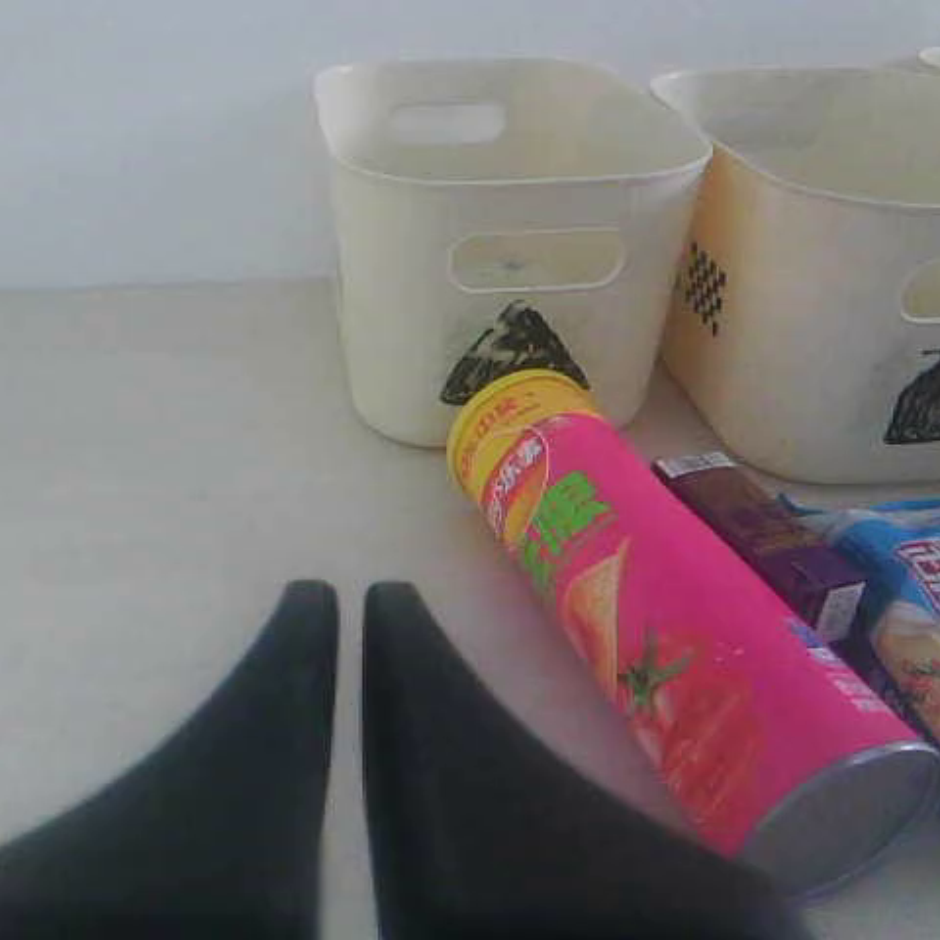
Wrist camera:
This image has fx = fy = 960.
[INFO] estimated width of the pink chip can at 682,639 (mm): 62
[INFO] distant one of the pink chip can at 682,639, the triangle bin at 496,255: triangle bin
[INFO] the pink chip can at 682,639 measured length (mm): 221
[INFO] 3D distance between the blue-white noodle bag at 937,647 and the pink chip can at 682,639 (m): 0.08
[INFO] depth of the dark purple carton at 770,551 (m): 0.33
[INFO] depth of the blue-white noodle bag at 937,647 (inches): 12
